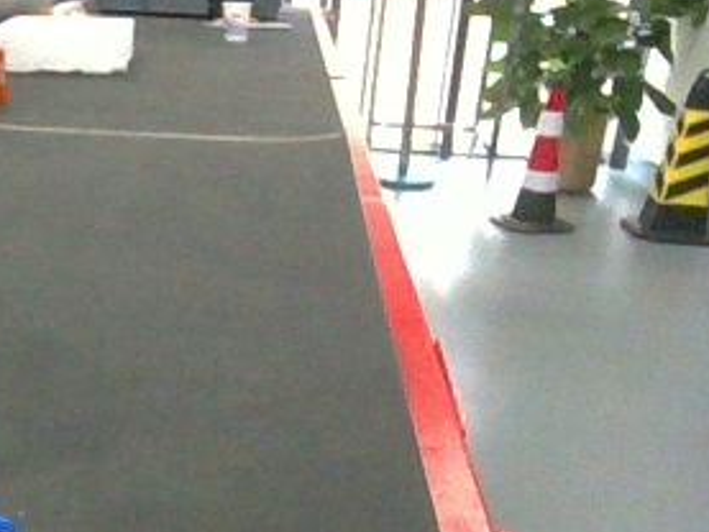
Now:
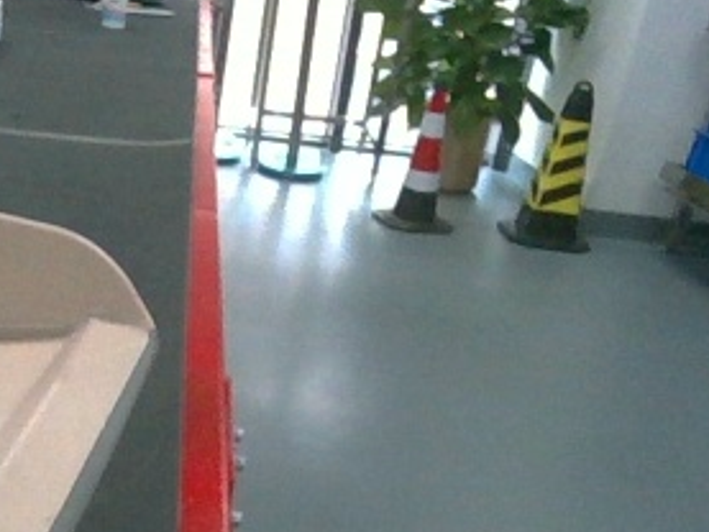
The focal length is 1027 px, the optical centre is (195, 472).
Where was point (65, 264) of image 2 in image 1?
moved
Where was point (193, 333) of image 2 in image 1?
[390, 304]
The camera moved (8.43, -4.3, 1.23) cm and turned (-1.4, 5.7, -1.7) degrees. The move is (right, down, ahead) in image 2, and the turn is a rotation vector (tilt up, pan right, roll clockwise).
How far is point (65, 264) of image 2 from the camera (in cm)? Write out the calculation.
Same point in image 1: it moved, so can't triangulate
Depth by eye ≈ 32.9 cm
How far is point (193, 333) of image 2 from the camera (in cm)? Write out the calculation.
Same point in image 1: (390, 304)
Lens distortion: small
With the camera's turn undone = (390, 304) rotated by (1.4, -5.7, 1.7) degrees = (292, 285)
Disparity in x = 292 - 193 = 99 px
Pixels from centre = 292 - 195 = 97 px
Depth = (focal length · move right - pixels from centre · move ahead) / disparity = (1027 · 8.43 - 97 · 1.23) / 99 = (8657.61 - 119.31) / 99 = 8538.3 / 99 = 86.2 cm
